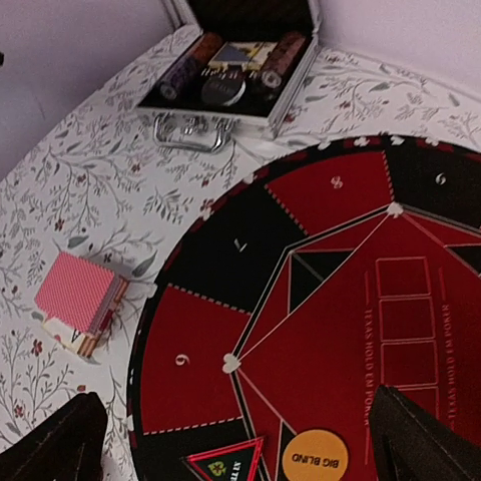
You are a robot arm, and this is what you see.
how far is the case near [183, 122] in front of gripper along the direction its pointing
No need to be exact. ~0.38 meters
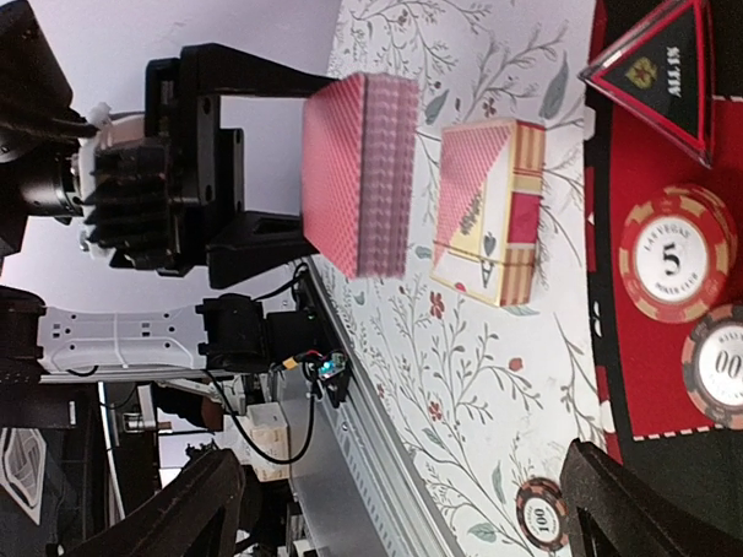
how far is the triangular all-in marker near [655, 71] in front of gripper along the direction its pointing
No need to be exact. ~0.08 meters
